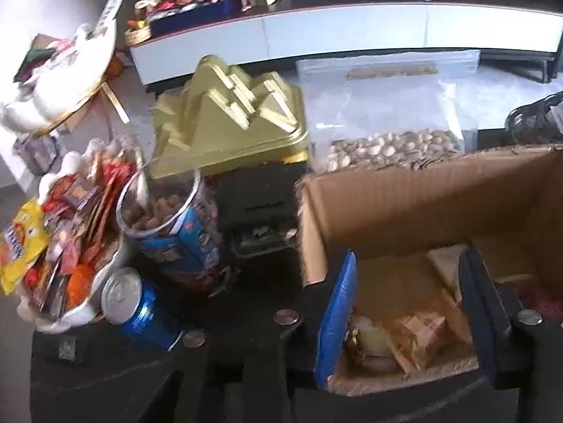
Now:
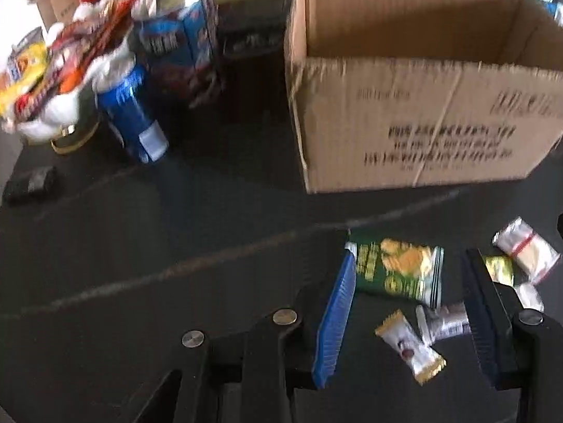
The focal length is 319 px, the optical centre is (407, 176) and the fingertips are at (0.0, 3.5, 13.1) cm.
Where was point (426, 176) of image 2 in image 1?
[465, 362]
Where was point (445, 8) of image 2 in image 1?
[474, 184]
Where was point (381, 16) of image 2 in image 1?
[403, 207]
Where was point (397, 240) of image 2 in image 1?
out of view
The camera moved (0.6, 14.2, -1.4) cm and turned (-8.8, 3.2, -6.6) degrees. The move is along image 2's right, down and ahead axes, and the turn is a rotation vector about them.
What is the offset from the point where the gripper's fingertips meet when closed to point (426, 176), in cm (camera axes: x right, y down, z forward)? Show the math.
Same point in image 1: (465, 362)
Lens distortion: too large to triangulate
Estimated depth ≈ 29.2 cm
Right of the camera = (x − centre x) × depth ÷ focal length = (426 − 407) × 29.2 ÷ 319 = 1.7 cm
Down from the camera = (y − centre y) × depth ÷ focal length = (176 − 176) × 29.2 ÷ 319 = 0.0 cm
Offset = (right, down, depth) − fingertips = (1.7, 0.0, 29.2) − (0.0, 3.5, 13.1) = (1.7, -3.5, 16.1) cm
Would the fingertips close on that exact spot? no
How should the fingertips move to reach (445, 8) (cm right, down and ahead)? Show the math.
Same point in image 1: (474, 184)
Lens distortion: too large to triangulate
Estimated depth ≈ 29.3 cm
Right of the camera ≈ 3.9 cm
Down from the camera ≈ -17.2 cm
Offset = (right, down, depth) − fingertips = (3.9, -17.2, 29.3) − (0.0, 3.5, 13.1) = (3.9, -20.7, 16.2) cm
Would the fingertips close on that exact spot? no
